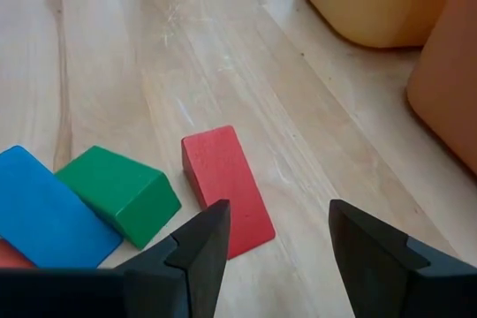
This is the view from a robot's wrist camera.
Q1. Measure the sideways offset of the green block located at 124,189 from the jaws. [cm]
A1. left 6.9

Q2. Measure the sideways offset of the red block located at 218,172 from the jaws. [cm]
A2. left 2.8

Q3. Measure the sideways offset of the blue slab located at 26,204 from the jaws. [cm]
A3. left 10.7

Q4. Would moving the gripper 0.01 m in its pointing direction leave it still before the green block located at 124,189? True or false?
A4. True.

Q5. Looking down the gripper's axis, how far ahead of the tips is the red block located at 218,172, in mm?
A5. 40

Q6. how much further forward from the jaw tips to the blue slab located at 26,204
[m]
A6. 0.011

